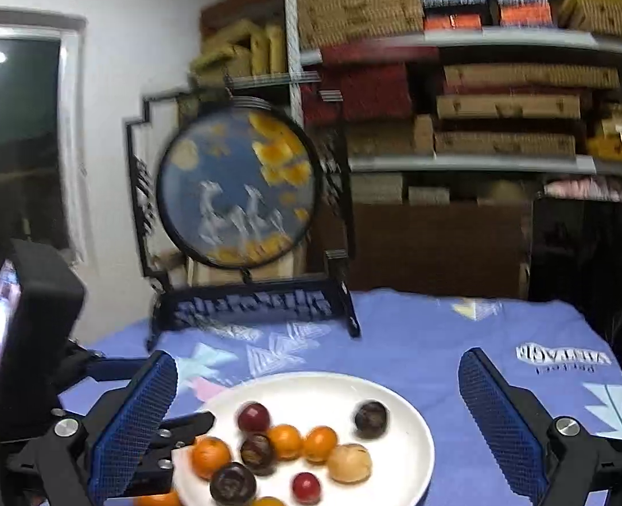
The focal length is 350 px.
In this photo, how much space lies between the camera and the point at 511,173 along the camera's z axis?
3.679 ft

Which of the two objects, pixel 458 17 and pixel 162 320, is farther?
pixel 458 17

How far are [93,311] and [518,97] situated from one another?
1.86 meters

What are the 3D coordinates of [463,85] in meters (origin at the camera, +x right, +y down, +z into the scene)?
(0.563, -0.624, 1.121)

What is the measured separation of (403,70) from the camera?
3.517ft

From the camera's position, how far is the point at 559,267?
94.7 centimetres

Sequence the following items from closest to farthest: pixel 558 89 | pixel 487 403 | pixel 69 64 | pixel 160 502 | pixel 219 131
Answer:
pixel 487 403 → pixel 160 502 → pixel 219 131 → pixel 558 89 → pixel 69 64

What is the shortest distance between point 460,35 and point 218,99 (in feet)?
3.22

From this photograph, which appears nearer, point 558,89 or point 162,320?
point 162,320

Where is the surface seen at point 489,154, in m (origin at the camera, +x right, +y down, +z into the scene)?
(0.625, -0.347, 1.093)

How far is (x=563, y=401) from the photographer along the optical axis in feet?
1.06

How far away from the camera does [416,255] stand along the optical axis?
4.172ft

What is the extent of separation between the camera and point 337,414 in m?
0.38

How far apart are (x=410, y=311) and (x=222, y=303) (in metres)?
0.36

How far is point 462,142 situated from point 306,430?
1.10m

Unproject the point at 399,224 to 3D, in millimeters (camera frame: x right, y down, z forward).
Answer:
(330, -107, 1287)

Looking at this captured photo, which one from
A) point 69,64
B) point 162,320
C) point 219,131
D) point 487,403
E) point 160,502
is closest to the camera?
point 487,403

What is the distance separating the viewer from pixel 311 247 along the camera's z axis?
1.42m

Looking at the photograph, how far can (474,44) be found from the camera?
3.358ft

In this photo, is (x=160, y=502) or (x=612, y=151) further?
(x=612, y=151)

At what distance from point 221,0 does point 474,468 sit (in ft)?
7.06

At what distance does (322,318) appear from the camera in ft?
2.22

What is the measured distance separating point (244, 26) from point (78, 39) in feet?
2.68
